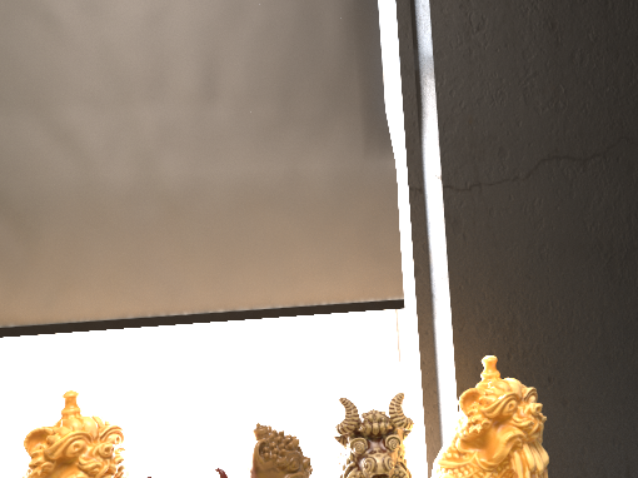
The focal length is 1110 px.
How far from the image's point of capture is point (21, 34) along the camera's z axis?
3330 millimetres

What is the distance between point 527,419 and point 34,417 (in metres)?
1.62

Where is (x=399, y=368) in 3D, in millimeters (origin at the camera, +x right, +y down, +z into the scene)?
(275, 439, 3753)

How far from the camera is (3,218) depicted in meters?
3.28

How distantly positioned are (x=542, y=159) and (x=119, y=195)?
1287mm

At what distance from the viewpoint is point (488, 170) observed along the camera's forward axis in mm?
3329

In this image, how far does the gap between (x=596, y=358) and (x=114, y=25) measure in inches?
70.2

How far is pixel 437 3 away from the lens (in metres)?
3.33

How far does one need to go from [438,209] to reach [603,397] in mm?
764

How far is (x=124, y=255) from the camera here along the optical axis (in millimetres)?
3345

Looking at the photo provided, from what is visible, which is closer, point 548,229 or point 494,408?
point 494,408

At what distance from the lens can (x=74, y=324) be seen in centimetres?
331

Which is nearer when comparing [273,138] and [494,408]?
[494,408]

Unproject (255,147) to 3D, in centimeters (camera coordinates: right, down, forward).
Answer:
(-19, -28, 343)

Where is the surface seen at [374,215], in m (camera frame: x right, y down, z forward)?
(0.18, -0.07, 3.48)

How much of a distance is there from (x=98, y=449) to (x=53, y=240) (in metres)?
0.89

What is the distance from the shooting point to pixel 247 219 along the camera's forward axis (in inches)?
134

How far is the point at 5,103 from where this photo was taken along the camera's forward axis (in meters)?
3.31

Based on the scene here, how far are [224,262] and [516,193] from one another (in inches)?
35.9

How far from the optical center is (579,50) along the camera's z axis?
3399 millimetres
